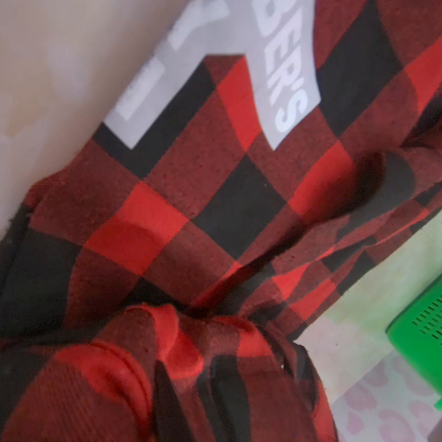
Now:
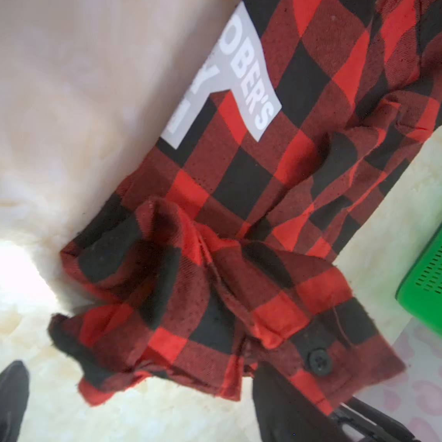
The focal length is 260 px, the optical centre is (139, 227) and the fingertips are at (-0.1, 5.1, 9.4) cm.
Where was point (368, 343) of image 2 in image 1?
out of view
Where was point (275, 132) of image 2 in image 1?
[302, 140]
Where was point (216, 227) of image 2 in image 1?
[195, 266]
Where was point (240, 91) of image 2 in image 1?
[261, 62]
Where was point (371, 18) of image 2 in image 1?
out of view
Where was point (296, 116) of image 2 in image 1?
[337, 118]
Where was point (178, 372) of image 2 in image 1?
out of view
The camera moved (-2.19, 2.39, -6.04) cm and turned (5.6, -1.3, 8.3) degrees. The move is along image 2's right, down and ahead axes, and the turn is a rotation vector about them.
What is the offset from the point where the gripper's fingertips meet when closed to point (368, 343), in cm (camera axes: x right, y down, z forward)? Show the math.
In image 1: out of view, so can't triangulate
Depth by eye ≈ 14.6 cm
Right of the camera ≈ 12.9 cm
Down from the camera ≈ 6.1 cm
Offset = (right, down, depth) - fingertips = (12.9, 6.1, 14.6) - (-0.1, 5.1, 9.4) = (13.0, 1.0, 5.2) cm
Would closing now pinch that exact spot? no
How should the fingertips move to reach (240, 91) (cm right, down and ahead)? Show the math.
In image 1: (261, 62)
Lens distortion: small, but non-square pixels can throw off triangulation
Depth by eye ≈ 15.9 cm
Right of the camera ≈ 6.2 cm
Down from the camera ≈ -7.8 cm
Offset = (right, down, depth) - fingertips = (6.2, -7.8, 15.9) - (-0.1, 5.1, 9.4) = (6.3, -12.9, 6.5) cm
Would closing now pinch that exact spot? no
